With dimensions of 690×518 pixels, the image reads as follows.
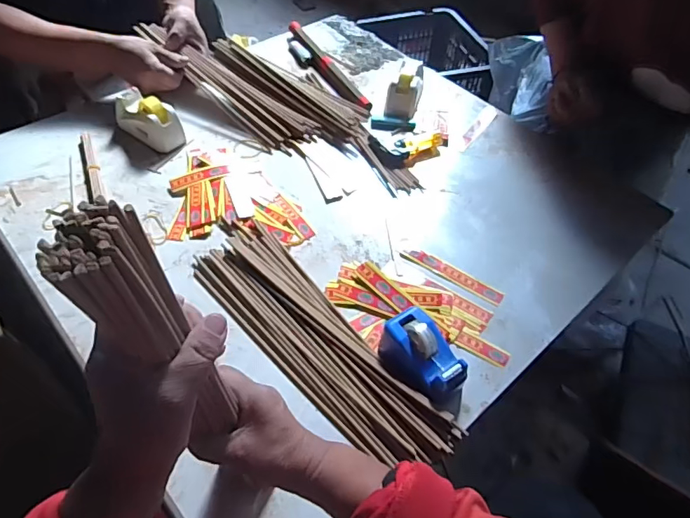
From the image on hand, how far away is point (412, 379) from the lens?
0.541 m

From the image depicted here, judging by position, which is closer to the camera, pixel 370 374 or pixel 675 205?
pixel 370 374

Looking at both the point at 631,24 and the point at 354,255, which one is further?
the point at 631,24

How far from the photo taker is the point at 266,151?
31.45 inches

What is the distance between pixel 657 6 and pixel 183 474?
0.862 metres

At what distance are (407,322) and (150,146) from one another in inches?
19.51

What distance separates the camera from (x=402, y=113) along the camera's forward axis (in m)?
0.868

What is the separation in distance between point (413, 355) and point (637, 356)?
27.15 inches

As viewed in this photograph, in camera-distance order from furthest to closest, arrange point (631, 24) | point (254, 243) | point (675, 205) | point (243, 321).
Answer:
point (675, 205) → point (631, 24) → point (254, 243) → point (243, 321)

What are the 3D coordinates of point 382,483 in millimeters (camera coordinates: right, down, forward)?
(29, 171, 380)

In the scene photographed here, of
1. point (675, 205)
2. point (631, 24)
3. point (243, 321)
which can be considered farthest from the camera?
point (675, 205)

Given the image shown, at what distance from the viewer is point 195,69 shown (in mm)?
849

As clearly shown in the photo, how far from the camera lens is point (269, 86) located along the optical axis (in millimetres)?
883

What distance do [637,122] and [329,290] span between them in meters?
0.602

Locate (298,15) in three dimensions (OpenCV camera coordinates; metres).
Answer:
(-0.181, -0.947, 1.939)

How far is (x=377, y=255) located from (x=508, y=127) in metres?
0.388

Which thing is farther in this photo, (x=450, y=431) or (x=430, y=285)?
(x=430, y=285)

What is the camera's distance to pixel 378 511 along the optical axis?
0.356 meters

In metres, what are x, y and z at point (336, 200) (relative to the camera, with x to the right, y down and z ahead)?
(-0.013, -0.087, 0.741)

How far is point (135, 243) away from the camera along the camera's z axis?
234mm

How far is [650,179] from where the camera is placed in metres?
0.833

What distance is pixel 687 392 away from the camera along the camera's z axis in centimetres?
93.3

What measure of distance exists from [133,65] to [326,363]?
0.590 meters
